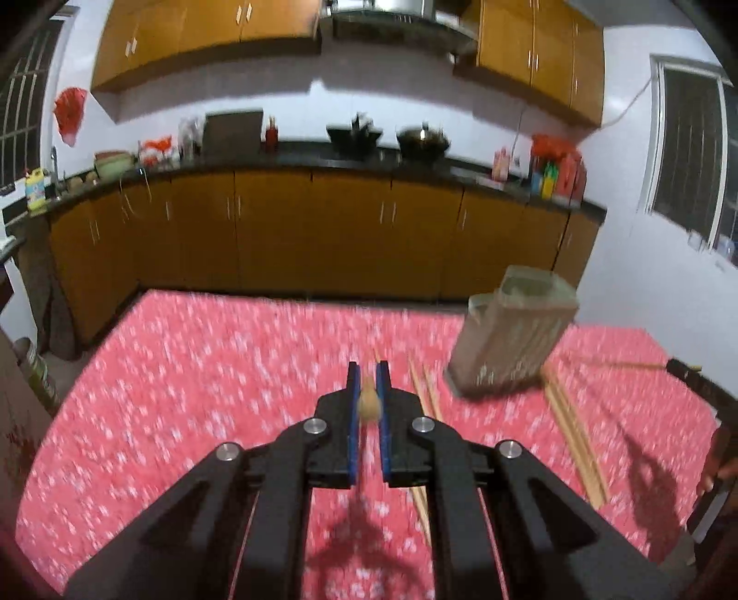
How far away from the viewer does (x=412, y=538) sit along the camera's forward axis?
6.75 inches

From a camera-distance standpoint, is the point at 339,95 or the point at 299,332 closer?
the point at 299,332

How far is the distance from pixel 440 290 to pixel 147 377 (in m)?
1.535

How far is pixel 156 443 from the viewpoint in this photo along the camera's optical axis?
7.75 inches

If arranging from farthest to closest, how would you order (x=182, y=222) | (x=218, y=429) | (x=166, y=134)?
(x=166, y=134), (x=182, y=222), (x=218, y=429)

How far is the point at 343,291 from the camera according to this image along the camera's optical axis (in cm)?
156.1

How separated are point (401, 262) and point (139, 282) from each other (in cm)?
162.3

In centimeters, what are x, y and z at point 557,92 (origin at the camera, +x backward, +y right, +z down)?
(-114.5, 123.3, -135.8)

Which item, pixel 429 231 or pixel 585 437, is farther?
pixel 429 231

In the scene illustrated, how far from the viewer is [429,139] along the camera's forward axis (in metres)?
1.336

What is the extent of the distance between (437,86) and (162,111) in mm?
1932

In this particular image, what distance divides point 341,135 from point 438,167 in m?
0.605

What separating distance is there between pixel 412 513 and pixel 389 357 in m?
0.204

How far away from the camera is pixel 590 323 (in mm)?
1581

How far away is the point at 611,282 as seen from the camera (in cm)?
139.4

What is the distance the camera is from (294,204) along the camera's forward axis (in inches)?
49.84

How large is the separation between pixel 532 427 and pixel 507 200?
1.396m

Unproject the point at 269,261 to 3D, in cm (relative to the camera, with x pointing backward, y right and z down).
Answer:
(-140.9, -51.6, -20.9)

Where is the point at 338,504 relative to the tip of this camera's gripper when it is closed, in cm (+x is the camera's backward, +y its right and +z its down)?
(-6.4, -2.5, 13.7)

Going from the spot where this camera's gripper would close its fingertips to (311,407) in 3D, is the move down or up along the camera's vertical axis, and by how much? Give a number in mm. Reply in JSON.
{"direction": "down", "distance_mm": 78}

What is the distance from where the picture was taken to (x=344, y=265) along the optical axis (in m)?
1.469

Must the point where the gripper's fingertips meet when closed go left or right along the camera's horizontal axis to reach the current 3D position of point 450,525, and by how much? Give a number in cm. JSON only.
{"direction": "right", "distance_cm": 1.7}

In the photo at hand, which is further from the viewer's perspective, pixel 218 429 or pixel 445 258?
pixel 445 258

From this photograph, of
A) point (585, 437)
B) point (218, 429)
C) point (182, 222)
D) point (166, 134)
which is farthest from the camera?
point (166, 134)

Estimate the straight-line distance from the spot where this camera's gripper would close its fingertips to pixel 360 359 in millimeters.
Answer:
226

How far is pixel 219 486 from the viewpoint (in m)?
0.051

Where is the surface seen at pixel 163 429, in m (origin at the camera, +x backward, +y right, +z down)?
(-0.213, -0.210, 0.132)
